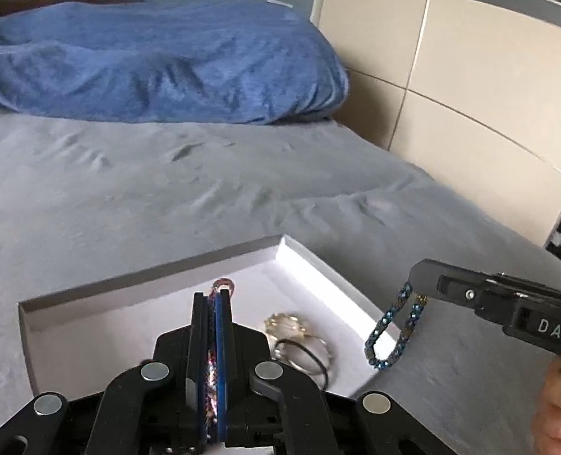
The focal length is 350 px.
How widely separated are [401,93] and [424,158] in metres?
0.337

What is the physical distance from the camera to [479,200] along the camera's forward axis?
1.272m

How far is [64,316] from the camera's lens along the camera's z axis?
24.6 cm

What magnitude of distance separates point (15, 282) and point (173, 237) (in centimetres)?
19.8

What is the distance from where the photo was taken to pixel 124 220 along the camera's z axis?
412mm

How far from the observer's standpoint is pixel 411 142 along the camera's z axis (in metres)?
1.524

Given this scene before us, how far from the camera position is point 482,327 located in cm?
39.8

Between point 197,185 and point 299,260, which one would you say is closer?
point 299,260

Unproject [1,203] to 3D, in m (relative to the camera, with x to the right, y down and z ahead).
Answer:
(-0.375, -0.031, 0.357)

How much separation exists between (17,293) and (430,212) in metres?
0.710

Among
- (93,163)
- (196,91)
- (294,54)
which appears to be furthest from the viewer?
(294,54)

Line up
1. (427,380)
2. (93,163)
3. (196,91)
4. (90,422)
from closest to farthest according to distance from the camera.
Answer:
1. (90,422)
2. (427,380)
3. (93,163)
4. (196,91)

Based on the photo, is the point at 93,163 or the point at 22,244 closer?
the point at 22,244

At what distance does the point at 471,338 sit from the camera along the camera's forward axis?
1.235 feet

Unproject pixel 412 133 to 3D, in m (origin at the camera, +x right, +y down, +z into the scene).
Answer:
(0.637, -0.428, 1.510)

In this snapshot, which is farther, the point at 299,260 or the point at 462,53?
the point at 462,53

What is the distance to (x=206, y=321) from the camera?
0.333 ft

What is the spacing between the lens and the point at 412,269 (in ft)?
0.636

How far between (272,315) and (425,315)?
20.5 cm

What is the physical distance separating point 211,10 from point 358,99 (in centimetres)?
96.9

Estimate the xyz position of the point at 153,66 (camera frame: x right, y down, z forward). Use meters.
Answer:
(-0.335, -0.449, 0.839)

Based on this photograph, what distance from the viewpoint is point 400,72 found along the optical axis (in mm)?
1498

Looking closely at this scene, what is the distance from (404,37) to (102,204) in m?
1.588
